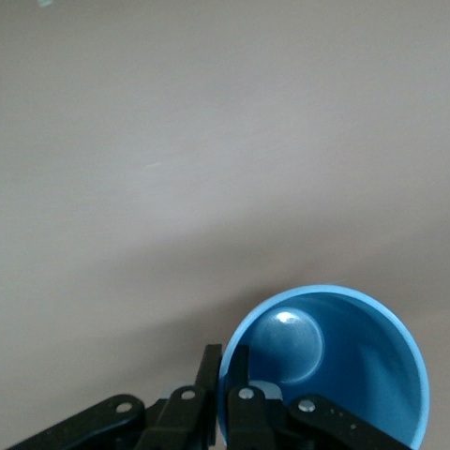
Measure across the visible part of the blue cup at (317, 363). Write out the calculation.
Real size ≈ 7.9 cm
Edges: (223, 357), (426, 370)
Size in pixels = sqrt((426 - 223)^2 + (370 - 357)^2) = 203 px
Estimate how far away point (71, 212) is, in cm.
28.2
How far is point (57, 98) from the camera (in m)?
0.274
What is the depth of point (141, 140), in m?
0.281
